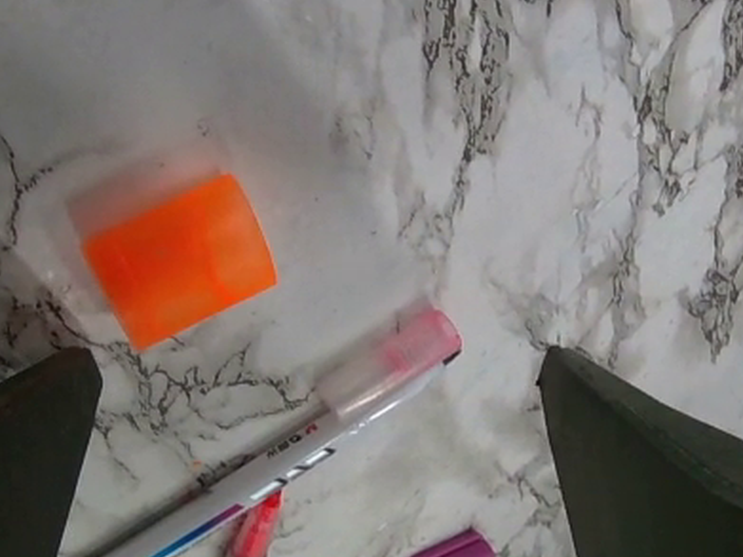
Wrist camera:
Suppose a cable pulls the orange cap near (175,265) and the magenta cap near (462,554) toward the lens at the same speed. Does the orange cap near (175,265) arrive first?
Yes
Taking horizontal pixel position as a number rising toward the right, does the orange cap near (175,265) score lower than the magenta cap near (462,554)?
Yes
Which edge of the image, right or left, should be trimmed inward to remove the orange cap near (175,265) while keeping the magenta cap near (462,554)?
Left
